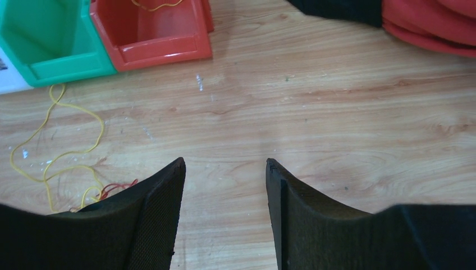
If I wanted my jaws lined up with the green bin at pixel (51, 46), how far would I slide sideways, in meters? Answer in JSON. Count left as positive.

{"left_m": 0.253}

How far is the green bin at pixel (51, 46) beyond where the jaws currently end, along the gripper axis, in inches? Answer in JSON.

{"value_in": 9.0}

